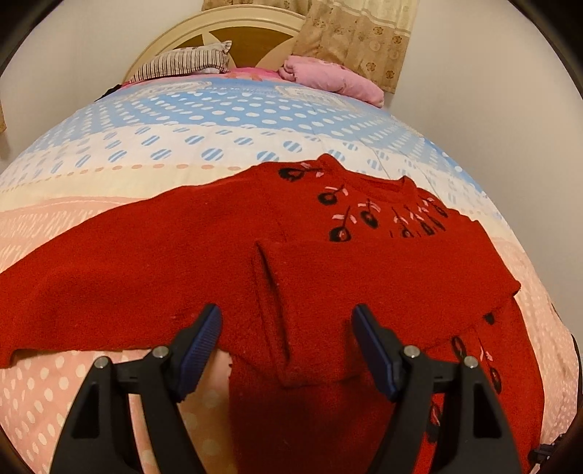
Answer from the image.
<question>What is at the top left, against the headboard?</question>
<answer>It is a striped pillow.</answer>
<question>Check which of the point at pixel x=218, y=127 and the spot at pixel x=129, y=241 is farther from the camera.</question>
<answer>the point at pixel x=218, y=127</answer>
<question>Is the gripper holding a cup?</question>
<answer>No, there's no cup.</answer>
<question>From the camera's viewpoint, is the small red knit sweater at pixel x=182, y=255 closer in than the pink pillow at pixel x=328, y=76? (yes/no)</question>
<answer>yes</answer>
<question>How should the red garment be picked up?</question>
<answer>Pinch a fold and lift gently.</answer>
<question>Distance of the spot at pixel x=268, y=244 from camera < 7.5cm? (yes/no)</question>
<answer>no</answer>
